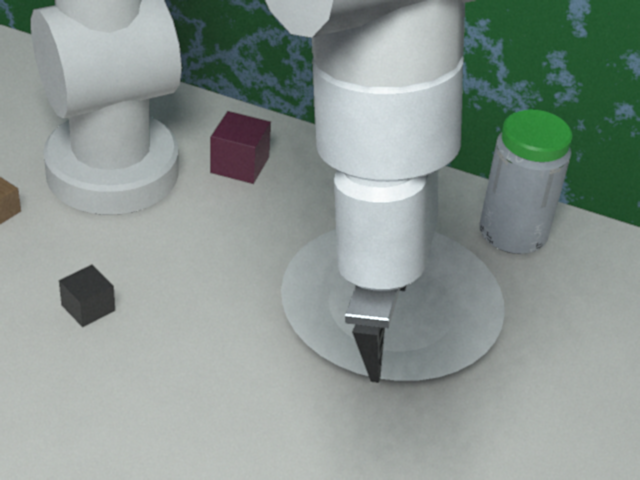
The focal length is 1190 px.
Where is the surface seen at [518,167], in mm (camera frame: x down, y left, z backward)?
(-62, -170, -1013)

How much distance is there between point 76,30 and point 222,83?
0.702 metres

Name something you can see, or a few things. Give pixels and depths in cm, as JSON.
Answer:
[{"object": "plate", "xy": [423, 318], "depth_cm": 100.6}, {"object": "block", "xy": [87, 295], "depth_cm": 95.9}]

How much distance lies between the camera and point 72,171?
1070mm

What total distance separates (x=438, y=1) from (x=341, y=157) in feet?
0.300

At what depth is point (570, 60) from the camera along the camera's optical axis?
1.432 metres

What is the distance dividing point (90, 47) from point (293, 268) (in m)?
0.252

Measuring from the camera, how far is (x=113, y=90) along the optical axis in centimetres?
100.6

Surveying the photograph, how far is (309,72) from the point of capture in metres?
1.604

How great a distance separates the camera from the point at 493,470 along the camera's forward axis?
897mm

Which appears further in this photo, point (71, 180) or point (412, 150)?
point (71, 180)

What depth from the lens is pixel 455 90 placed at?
564mm

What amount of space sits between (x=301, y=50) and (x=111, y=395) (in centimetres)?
77.3

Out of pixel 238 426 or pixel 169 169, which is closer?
pixel 238 426

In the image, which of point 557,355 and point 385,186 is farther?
point 557,355

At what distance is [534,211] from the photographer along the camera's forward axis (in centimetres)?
104.1

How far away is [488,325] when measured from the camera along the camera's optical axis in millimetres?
993

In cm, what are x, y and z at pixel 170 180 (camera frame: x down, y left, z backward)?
(-5.5, 13.8, -109.8)
